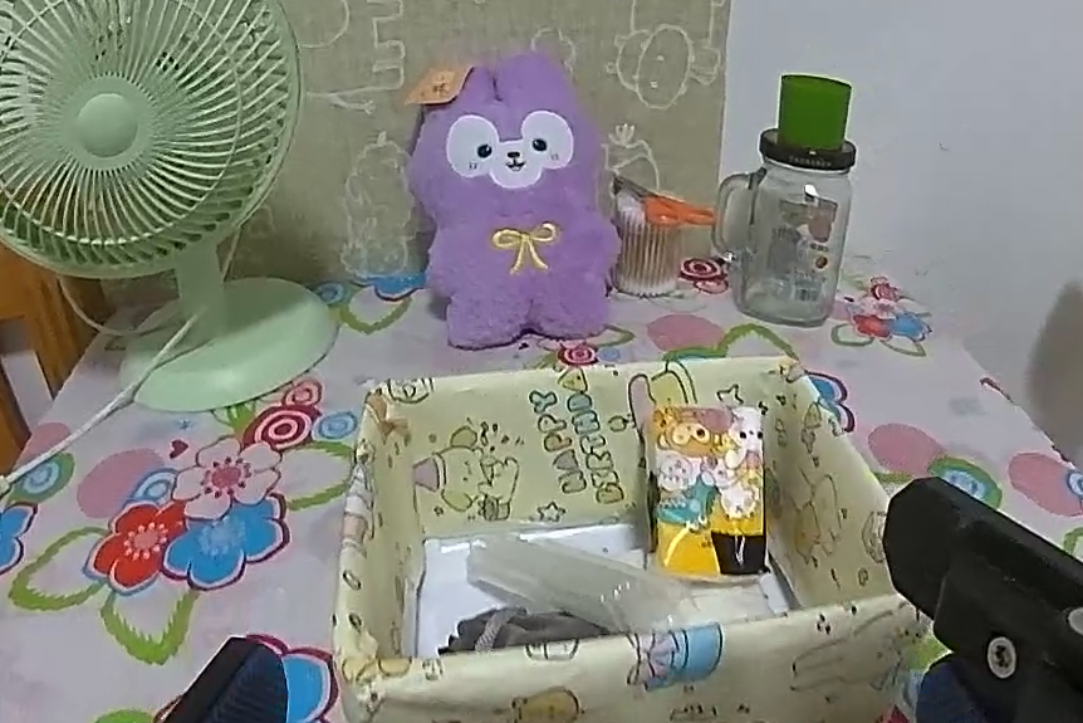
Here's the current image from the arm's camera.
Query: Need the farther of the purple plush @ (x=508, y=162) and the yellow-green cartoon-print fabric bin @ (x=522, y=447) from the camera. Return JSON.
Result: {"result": "purple plush"}
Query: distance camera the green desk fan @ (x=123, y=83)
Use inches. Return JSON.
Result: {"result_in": 12.4}
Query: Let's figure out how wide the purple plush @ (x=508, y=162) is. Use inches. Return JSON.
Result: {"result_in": 4.9}
